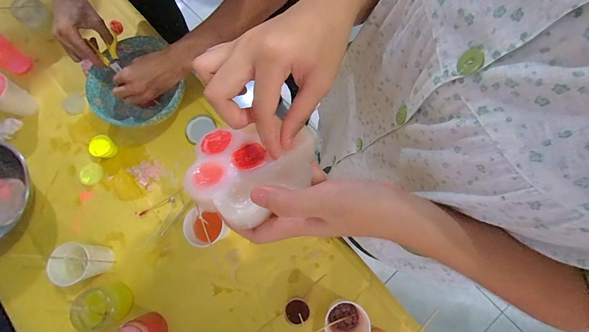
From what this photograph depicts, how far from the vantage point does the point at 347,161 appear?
1.265 feet

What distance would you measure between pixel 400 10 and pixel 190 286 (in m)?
0.58

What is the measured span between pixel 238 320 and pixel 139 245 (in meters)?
0.26

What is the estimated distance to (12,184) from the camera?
651 millimetres

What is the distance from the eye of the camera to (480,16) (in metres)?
0.17

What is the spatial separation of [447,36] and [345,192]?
126 mm

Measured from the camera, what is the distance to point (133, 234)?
1.985 ft

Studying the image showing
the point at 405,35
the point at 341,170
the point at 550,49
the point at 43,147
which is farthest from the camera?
the point at 43,147

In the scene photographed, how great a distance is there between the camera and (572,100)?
5.61 inches

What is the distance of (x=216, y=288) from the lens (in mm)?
569

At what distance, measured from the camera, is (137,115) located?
639mm

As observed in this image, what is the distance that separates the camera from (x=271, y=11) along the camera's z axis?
1.667 feet

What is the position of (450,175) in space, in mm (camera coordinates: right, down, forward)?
(119, 8, 215)

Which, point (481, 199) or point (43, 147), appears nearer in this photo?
point (481, 199)

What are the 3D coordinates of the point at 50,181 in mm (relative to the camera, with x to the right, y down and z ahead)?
(-557, 36, 642)

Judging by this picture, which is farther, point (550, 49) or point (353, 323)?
point (353, 323)

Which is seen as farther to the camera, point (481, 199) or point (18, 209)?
point (18, 209)

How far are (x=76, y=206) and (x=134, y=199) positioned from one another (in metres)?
0.13

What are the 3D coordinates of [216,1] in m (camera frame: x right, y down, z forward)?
(-0.546, -1.153, 1.975)

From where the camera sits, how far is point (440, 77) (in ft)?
0.64

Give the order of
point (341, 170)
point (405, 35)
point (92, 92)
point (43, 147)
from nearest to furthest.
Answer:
point (405, 35) < point (341, 170) < point (92, 92) < point (43, 147)

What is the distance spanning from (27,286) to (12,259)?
0.07 m

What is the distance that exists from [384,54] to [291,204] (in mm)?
167
